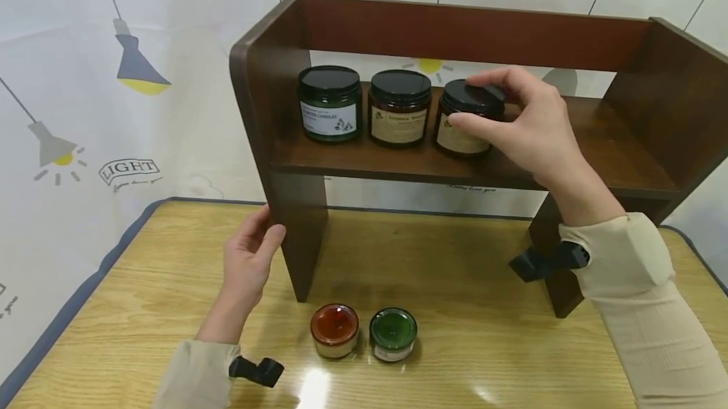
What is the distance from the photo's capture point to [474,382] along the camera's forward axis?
0.451 metres

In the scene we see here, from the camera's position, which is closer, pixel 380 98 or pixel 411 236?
pixel 380 98

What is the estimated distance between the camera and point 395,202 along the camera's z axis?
2.132 ft

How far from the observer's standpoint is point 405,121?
12.82 inches

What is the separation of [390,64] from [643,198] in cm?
34.9

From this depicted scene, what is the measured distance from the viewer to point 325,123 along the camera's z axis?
337mm

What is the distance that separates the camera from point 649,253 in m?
0.232

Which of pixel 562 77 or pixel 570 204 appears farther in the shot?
pixel 562 77

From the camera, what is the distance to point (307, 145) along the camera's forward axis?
36.0cm

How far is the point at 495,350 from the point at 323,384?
0.774 feet

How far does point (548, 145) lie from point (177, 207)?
65.5 centimetres

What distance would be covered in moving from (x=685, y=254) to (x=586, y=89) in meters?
0.401

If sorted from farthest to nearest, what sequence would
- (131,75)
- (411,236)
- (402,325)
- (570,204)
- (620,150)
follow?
(411,236) > (131,75) > (402,325) > (620,150) > (570,204)

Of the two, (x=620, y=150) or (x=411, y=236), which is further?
(x=411, y=236)

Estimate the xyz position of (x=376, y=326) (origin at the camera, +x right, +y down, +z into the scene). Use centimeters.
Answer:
(1.6, 16.9, 44.3)

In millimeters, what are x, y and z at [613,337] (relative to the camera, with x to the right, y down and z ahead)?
(194, 116, 262)

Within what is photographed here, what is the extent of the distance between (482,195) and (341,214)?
258mm

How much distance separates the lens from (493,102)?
1.037 feet

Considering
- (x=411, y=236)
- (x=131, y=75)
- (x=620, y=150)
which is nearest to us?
(x=620, y=150)

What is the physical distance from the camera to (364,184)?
2.115ft

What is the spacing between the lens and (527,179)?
0.320 meters

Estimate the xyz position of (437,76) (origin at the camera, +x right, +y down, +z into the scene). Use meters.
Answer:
(0.101, -0.196, 0.485)

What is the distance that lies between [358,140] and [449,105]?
100mm
